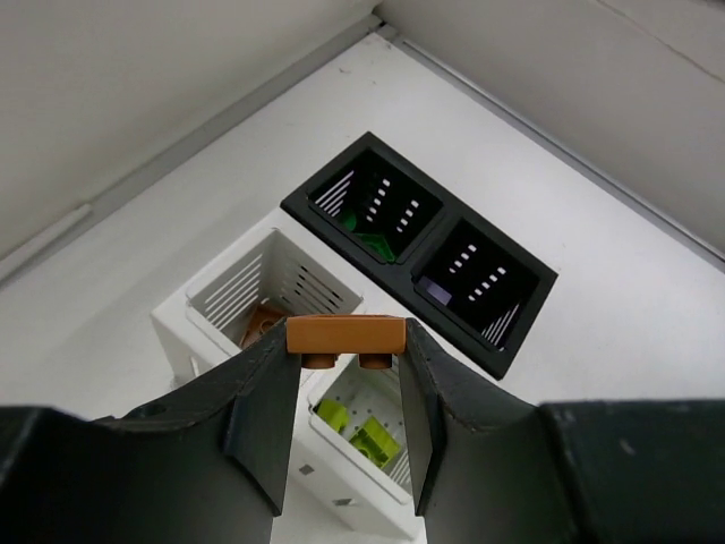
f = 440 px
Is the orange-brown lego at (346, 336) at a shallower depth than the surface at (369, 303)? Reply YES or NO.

YES

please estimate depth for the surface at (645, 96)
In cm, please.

about 58.7 centimeters

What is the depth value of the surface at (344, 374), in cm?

about 36.5 centimeters

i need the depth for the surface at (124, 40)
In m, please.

about 0.343 meters

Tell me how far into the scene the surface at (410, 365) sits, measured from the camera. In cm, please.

about 10.7 centimeters

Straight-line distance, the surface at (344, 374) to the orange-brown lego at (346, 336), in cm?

about 25.4 centimeters

